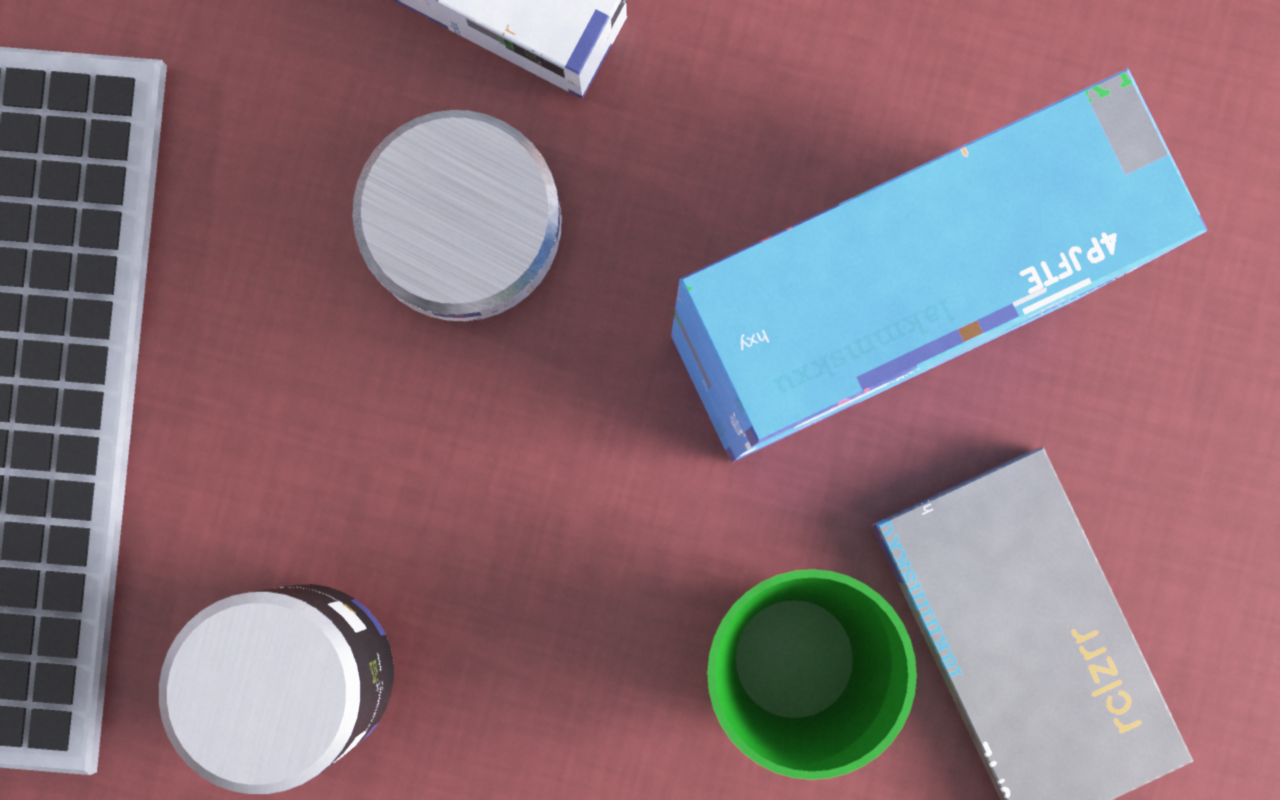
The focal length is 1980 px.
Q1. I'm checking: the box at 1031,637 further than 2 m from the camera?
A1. no

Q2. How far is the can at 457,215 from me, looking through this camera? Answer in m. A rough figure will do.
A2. Estimated at 0.81 m.

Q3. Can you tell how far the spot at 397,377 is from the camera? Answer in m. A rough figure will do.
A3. Around 0.84 m.

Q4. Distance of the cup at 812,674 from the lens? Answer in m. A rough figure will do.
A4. Looks like 0.83 m.

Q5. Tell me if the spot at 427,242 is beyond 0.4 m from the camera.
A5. yes

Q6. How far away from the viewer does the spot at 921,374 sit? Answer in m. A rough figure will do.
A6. Looks like 0.84 m.

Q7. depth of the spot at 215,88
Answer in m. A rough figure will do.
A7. It's about 0.85 m away.

